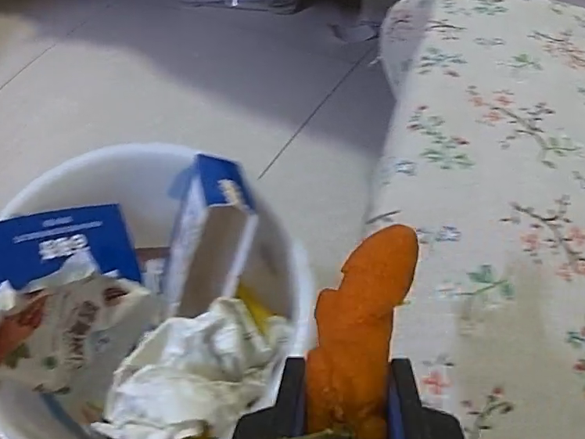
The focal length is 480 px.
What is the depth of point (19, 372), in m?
0.182
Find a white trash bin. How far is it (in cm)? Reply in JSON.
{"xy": [11, 427], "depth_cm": 16.2}
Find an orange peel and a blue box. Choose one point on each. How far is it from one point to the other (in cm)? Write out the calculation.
Orange peel: at (360, 329), depth ≈ 10.9 cm
Blue box: at (50, 259), depth ≈ 20.9 cm
Gap across the image ≈ 15.3 cm
Depth gap = 20.9 - 10.9 = 10.0 cm
Straight-line distance = sqrt(gap across the image^2 + depth gap^2) = sqrt(15.3^2 + 10.0^2) = 18.3 cm
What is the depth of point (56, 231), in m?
0.218
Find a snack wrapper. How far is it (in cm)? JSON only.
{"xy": [54, 337], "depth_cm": 19.8}
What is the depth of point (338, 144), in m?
0.694
